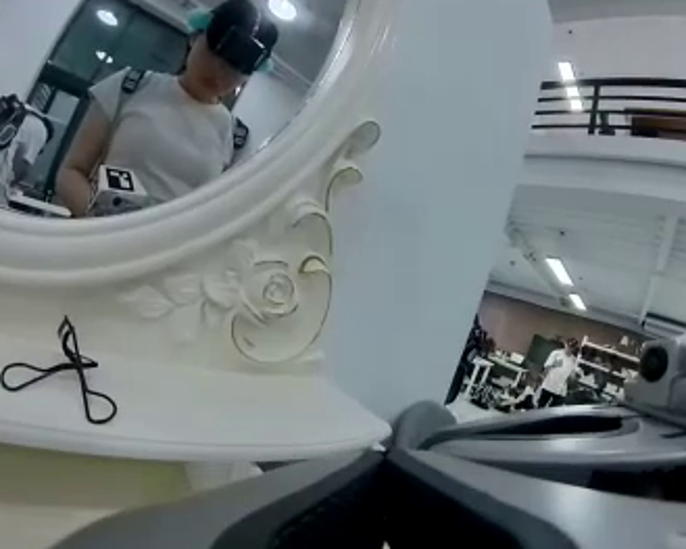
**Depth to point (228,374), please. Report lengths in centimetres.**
31.4

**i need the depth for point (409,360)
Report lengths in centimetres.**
58.1

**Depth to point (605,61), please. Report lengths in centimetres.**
247.7

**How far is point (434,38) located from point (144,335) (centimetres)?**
58.3

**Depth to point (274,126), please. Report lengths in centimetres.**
31.2

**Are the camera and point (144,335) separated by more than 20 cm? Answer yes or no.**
Yes

